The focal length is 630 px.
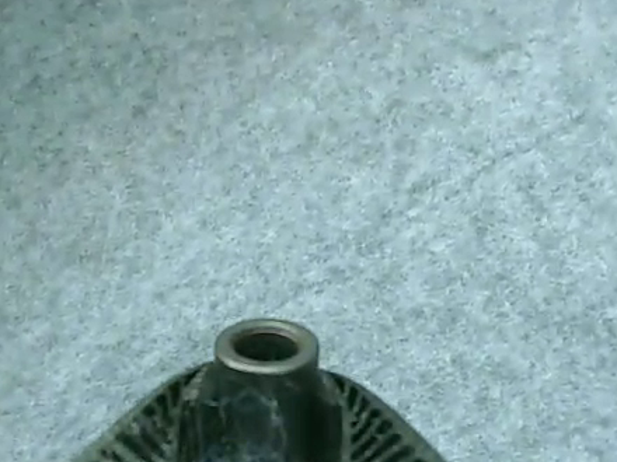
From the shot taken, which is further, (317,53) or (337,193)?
(317,53)

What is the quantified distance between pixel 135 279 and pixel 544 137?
0.493 ft

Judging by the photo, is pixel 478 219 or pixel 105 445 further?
pixel 478 219

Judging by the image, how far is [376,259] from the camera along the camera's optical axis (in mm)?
212

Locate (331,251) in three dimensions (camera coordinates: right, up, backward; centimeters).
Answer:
(0.8, -0.7, -21.5)

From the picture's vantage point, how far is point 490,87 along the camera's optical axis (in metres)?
0.230

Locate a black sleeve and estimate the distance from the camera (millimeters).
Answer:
[261,450], 109 millimeters

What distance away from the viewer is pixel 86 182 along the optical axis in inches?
9.49

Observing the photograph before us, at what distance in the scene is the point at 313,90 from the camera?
24.1 cm

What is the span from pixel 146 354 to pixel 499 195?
13.0 centimetres

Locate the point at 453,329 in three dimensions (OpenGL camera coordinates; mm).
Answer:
(46, -31, -199)

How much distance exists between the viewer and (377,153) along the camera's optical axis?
0.227 m

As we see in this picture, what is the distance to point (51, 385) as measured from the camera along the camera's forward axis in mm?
212

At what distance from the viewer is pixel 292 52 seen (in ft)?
0.819

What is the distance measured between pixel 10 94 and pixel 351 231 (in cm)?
15.5

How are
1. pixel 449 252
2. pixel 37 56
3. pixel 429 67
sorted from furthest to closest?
pixel 37 56, pixel 429 67, pixel 449 252

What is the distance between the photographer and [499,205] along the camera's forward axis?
212 millimetres
